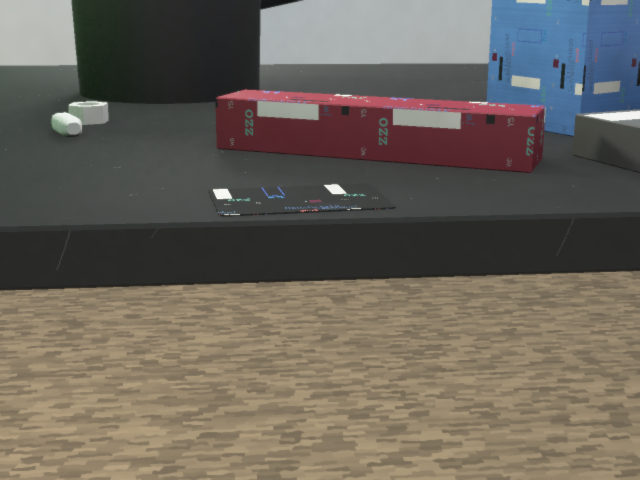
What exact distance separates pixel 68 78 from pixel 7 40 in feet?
8.65

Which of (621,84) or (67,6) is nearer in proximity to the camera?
(621,84)

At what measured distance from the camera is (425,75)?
3.413ft

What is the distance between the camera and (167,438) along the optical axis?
2.13 metres

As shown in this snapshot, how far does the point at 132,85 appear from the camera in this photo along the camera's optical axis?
0.81 meters

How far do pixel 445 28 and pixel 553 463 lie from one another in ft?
6.68

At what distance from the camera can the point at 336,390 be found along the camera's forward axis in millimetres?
2384

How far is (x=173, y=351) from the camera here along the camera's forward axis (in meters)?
2.62

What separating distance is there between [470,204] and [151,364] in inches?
84.87

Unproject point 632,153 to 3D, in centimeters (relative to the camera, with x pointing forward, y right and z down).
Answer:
(54.8, 18.0, -5.0)

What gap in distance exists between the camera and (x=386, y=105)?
1.866 ft

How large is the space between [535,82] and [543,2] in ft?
0.18

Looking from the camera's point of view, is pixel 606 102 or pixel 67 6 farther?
pixel 67 6

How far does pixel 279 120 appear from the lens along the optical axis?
58.9cm

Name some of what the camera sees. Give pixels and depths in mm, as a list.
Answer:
- nut [90, 112]: 697 mm
- box [383, 129]: 567 mm

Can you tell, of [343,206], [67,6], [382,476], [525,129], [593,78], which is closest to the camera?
[343,206]

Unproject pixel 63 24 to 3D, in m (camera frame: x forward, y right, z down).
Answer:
(3.650, -0.982, -0.825)

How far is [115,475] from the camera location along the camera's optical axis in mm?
1978
